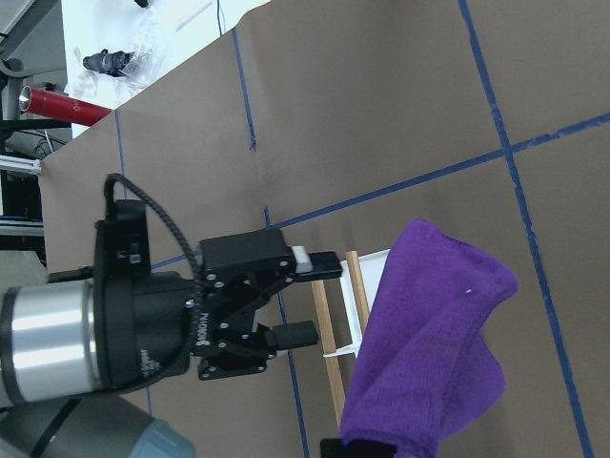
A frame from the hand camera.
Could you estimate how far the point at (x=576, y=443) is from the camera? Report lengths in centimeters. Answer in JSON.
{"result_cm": 50.4}

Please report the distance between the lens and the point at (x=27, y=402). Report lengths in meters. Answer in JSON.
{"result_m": 0.300}

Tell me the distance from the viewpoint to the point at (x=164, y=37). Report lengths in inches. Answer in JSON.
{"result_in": 43.7}

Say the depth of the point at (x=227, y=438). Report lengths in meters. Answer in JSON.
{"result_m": 0.817}

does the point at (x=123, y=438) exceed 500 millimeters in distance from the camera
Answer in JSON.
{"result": false}

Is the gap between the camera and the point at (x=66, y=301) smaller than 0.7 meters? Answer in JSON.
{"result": true}

